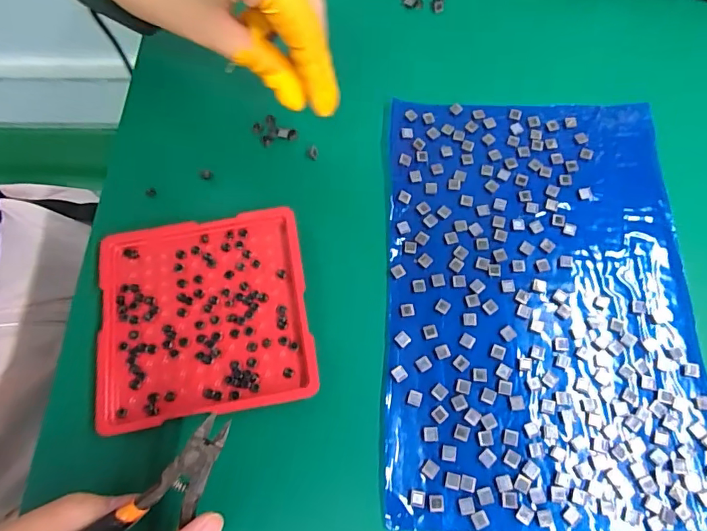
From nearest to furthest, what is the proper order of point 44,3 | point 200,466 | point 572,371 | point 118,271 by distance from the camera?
point 200,466, point 572,371, point 118,271, point 44,3

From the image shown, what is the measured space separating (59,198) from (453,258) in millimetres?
375

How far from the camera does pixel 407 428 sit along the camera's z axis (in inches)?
8.39

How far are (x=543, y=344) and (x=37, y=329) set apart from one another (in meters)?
0.34

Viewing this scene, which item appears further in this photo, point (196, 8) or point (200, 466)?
point (196, 8)

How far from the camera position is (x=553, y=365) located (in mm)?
222

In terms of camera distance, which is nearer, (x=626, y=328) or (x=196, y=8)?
(x=196, y=8)

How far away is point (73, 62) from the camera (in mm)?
1077

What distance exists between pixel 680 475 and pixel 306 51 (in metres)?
0.25

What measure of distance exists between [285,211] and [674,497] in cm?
22.2

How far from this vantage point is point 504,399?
217 mm

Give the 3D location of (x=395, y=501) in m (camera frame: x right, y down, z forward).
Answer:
(0.018, 0.101, 0.200)

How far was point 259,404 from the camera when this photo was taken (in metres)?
0.21

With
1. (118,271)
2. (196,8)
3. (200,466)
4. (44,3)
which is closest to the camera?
(200,466)

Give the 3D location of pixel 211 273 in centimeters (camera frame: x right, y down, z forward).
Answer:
(-7.3, 0.4, 24.8)

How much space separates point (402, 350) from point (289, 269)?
7.1 centimetres

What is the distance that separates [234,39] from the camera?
21.6 cm

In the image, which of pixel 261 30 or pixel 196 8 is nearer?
pixel 196 8

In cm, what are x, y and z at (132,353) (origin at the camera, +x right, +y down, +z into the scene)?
(-10.7, 4.3, 23.2)

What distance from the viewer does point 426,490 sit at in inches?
7.99

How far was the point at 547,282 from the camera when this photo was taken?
0.777 feet

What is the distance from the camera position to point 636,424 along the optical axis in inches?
8.22

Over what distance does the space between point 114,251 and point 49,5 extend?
102.7cm
